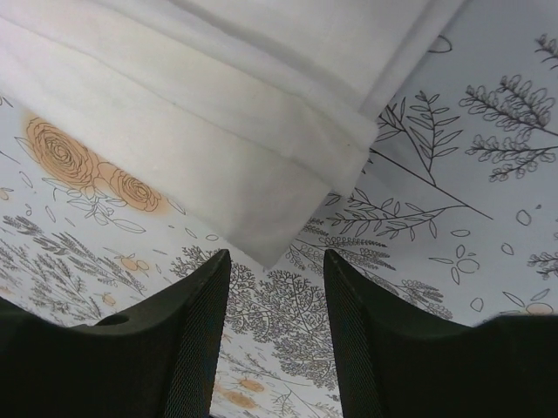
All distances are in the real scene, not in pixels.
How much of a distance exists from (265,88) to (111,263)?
168 mm

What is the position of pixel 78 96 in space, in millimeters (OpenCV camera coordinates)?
(-85, -49, 142)

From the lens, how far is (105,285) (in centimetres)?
24.2

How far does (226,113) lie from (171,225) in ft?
0.266

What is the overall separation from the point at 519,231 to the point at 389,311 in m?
0.075

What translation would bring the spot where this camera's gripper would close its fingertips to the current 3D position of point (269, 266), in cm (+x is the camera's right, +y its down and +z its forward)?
(-0.3, 0.5, 0.3)

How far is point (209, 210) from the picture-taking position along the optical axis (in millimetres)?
145

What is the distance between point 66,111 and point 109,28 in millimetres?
48

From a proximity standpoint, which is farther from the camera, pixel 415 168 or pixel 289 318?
pixel 289 318

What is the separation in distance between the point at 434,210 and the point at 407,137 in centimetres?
3.2

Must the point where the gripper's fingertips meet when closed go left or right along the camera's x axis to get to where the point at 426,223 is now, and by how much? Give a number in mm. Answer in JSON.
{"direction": "right", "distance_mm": 58}

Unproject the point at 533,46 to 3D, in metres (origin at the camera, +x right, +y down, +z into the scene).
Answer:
(0.067, -0.044, 0.089)

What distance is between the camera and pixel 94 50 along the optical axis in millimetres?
127

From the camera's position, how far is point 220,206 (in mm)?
143

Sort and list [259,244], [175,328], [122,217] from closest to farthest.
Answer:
[175,328] → [259,244] → [122,217]

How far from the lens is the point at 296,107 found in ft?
0.364

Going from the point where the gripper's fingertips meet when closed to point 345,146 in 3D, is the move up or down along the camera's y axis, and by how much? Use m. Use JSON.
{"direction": "up", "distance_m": 0.041}

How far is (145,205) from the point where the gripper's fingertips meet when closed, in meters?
0.076

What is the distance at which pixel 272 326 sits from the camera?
0.209 m

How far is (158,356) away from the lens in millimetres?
63

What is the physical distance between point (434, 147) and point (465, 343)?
0.283 feet

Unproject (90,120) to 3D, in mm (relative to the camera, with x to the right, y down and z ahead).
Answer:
(-81, -39, 145)

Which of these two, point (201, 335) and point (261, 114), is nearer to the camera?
point (201, 335)

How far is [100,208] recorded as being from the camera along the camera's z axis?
18.8cm

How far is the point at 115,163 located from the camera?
151 millimetres

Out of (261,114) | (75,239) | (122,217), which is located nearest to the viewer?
(261,114)
